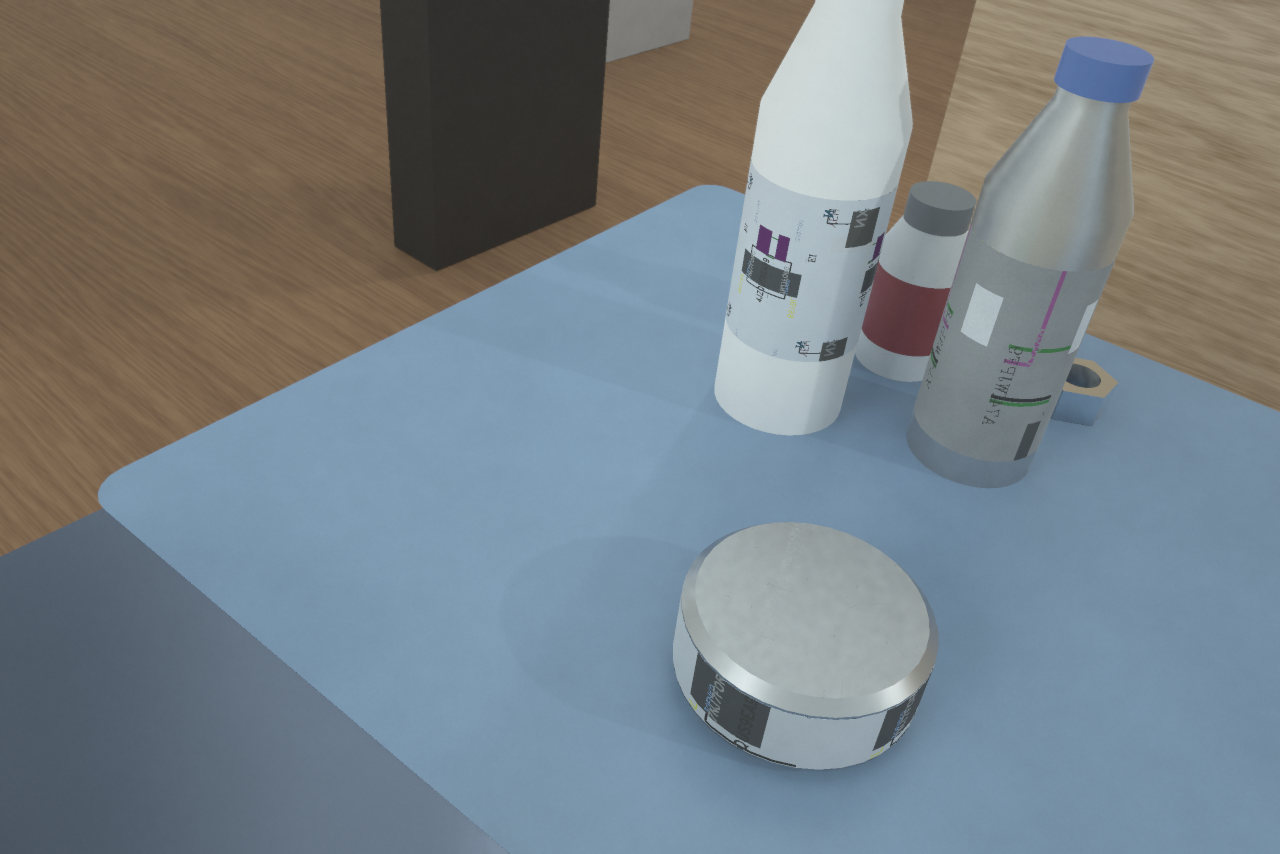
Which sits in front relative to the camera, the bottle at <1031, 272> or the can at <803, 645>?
can

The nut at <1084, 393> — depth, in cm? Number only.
49.2

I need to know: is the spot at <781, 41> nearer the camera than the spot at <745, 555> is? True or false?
False

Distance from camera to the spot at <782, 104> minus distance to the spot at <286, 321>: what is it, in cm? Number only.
-130.6

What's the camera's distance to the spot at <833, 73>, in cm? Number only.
38.4

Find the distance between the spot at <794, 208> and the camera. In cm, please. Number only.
41.0

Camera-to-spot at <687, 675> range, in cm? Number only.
34.3

